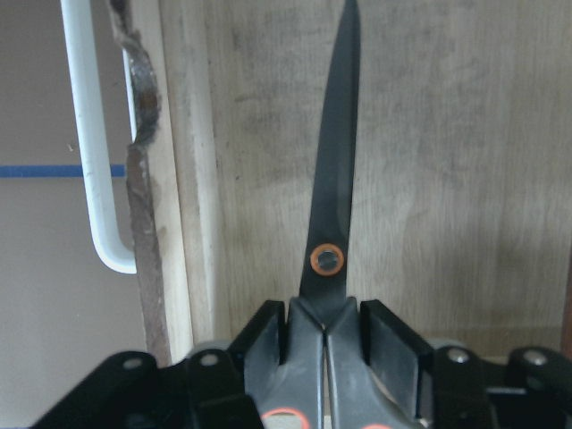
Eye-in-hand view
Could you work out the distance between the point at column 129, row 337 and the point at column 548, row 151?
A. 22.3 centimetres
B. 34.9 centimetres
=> B
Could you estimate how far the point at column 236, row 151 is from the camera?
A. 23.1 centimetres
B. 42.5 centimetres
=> A
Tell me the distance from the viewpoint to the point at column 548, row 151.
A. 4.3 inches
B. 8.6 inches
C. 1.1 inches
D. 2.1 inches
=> B
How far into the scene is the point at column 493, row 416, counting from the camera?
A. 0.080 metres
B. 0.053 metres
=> A
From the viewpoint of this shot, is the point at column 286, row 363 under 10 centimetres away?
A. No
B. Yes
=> A
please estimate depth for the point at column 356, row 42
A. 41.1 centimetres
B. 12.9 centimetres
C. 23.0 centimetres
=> B
